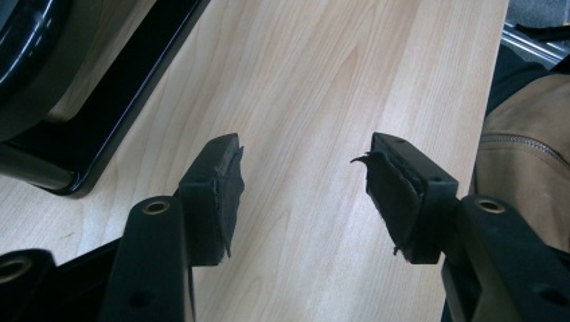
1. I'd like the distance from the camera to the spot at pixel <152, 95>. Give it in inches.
8.3 in
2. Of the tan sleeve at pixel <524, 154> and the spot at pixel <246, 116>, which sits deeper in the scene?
The tan sleeve at pixel <524, 154>
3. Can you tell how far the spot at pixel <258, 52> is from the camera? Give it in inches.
9.0 in
